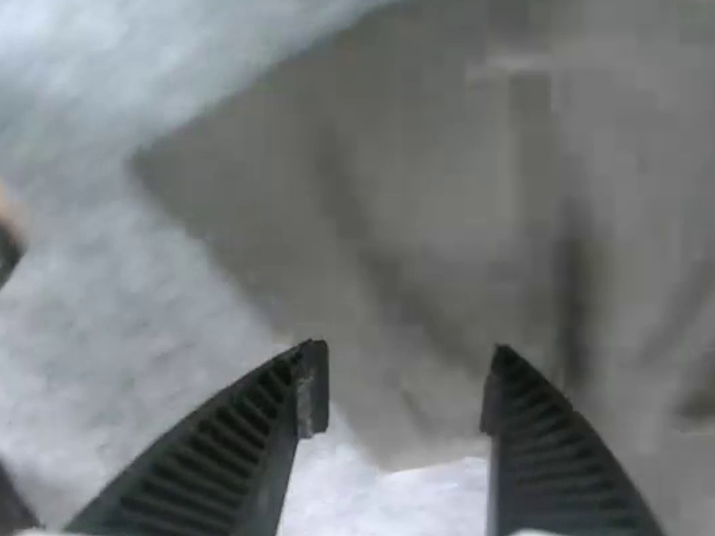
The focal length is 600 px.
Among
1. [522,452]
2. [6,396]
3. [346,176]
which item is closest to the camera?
[522,452]

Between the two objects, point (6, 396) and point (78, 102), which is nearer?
point (78, 102)

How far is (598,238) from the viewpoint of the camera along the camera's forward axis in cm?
14.2

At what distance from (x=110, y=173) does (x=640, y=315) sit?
5.32 inches

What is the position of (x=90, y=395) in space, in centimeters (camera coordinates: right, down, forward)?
(-8.3, 4.0, 19.2)

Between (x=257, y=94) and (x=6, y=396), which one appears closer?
(x=257, y=94)

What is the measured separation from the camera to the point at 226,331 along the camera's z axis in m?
0.171

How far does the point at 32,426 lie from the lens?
0.203 meters

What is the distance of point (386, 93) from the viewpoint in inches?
5.09

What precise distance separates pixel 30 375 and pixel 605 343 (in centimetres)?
16.8

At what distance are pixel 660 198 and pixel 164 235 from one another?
11.9 centimetres

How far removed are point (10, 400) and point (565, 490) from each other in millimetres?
178

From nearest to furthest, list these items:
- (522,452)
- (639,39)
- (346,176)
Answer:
(522,452) → (639,39) → (346,176)

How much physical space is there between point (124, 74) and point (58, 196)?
1.51 inches

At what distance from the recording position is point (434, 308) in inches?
6.26

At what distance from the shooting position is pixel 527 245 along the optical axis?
145mm

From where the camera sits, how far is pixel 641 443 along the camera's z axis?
0.179 m

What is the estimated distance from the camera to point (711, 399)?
0.167 m

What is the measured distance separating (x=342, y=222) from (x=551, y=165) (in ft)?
0.165

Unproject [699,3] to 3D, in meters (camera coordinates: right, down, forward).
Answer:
(0.065, -0.051, 0.114)

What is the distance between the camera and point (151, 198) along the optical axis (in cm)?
14.9

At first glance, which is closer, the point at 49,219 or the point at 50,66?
the point at 50,66

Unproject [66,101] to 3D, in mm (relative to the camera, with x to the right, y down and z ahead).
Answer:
(-64, -37, 136)
